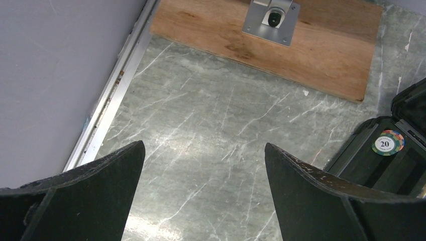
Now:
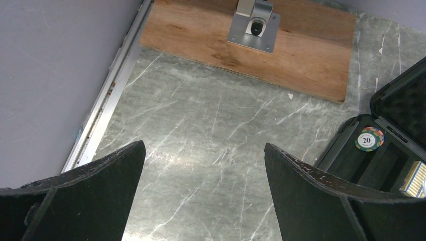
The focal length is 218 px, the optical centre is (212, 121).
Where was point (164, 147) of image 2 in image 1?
[171, 141]
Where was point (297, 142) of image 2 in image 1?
[309, 141]
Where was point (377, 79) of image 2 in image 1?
[400, 78]
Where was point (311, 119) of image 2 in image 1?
[326, 118]
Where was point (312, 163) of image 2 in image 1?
[324, 165]
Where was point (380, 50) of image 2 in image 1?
[406, 47]
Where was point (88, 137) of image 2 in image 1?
[95, 127]
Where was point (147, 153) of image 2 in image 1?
[154, 147]
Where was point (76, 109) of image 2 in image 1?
[84, 97]
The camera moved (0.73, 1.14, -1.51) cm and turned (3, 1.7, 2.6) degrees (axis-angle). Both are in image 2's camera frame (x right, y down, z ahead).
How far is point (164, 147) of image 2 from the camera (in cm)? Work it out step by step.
Match in image 1: (171, 141)
Lens distortion: small
Without the rotation = (171, 141) rotated by (-3, -1.7, -2.6) degrees = (165, 155)
Disparity in y = 155 - 147 = 8 px, too small to triangulate
Depth ≈ 40.7 cm
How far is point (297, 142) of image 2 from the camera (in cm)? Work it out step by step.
Match in image 1: (309, 141)
Lens distortion: small
Without the rotation = (309, 141) rotated by (-3, -1.7, -2.6) degrees = (303, 148)
Disparity in x = 303 - 297 = 6 px, too small to triangulate
Depth ≈ 42.9 cm
